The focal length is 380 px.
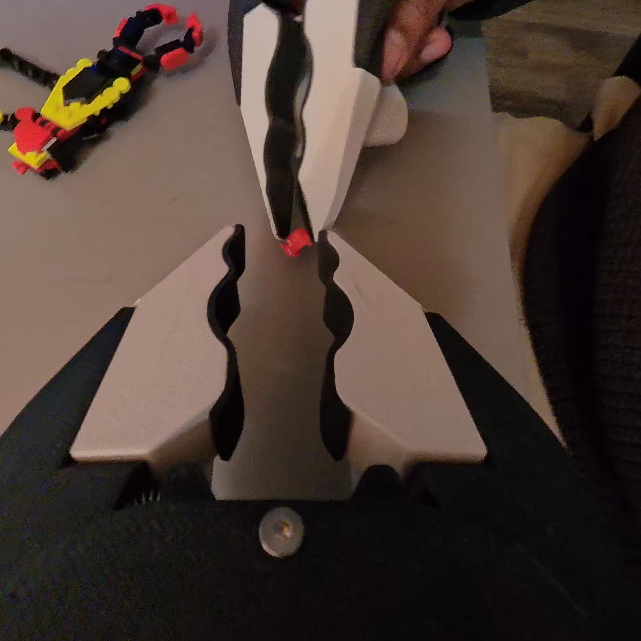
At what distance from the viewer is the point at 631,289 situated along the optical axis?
0.167 metres

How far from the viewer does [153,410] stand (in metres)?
0.071

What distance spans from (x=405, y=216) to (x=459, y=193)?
0.116 ft

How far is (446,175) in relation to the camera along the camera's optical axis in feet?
0.693

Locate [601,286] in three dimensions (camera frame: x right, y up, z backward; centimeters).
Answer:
(12.1, 1.7, -17.6)

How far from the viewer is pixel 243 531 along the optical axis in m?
0.054

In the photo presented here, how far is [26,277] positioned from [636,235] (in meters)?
0.272

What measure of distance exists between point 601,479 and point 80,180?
0.274 meters

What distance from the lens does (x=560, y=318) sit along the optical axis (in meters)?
0.193

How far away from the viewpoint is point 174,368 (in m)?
0.078

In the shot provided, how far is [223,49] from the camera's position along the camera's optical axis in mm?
212

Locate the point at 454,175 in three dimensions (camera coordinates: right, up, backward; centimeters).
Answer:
(7.4, 8.4, -21.2)

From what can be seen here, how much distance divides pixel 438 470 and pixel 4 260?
0.199m

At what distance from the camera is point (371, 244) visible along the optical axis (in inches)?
7.62

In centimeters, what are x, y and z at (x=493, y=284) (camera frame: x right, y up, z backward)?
(8.6, 2.1, -19.8)

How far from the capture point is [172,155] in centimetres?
18.9
